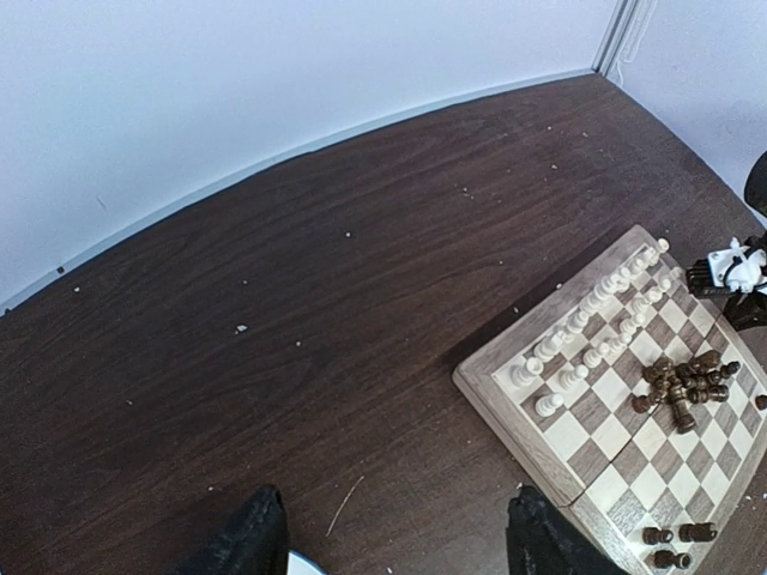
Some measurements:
fingertips to the chequered tan-framed wooden board at <616, 466> under 8 in? (yes/no) no
Could you work out how far sideways the hand must move to line up with the dark pawn at <664, 557> in inches? Answer in a sentence. The side-to-side move that centers the gripper on the dark pawn at <664, 557> is 9 in to the right.
Does the TCP fall short of the dark pawn at <664, 557> after 6.1 in along its heading? (yes/no) no
Up or down in my own frame, to aim at the dark pawn at <664, 557>? Answer in a sentence. In image space, the end effector points at the dark pawn at <664, 557> after moving down.
